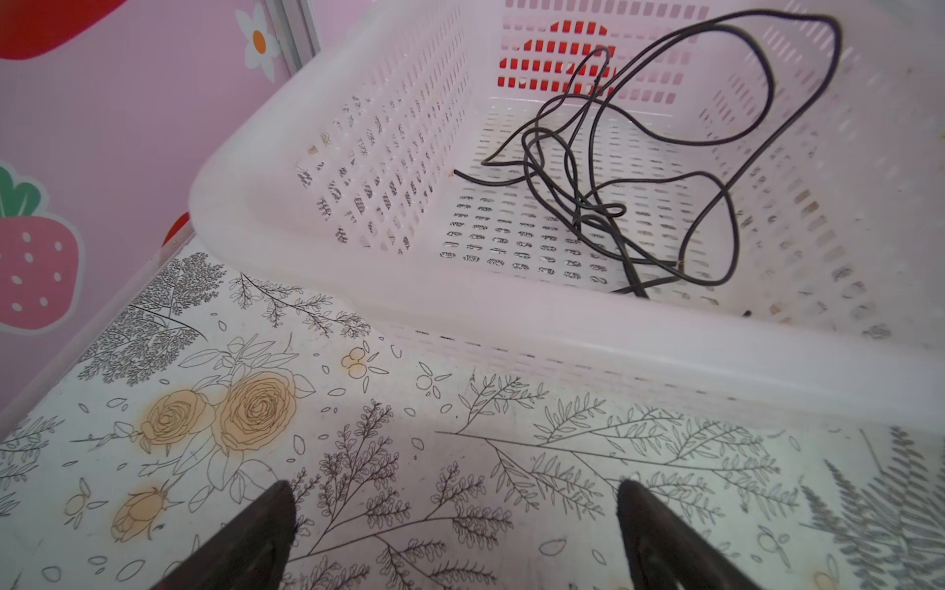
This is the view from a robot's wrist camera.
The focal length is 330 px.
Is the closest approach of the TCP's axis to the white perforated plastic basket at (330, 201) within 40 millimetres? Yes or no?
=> no
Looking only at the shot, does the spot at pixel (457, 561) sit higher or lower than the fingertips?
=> lower
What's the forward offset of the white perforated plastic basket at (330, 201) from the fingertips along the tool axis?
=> roughly 0.080 metres
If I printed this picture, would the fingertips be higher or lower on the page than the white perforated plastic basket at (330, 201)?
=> lower
